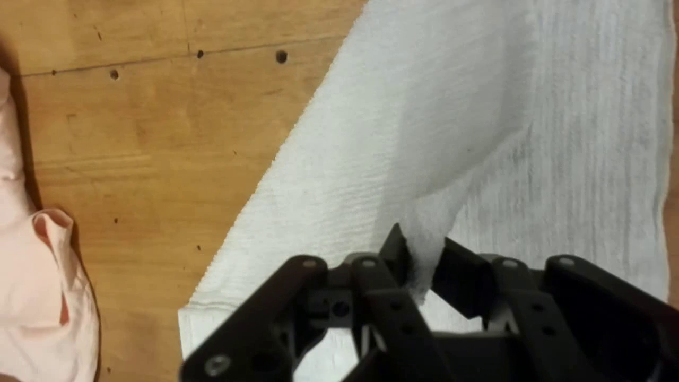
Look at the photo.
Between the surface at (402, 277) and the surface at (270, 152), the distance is 8.1 inches.
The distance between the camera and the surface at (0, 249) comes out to 14.8 inches.
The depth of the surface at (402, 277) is 4.7 inches.
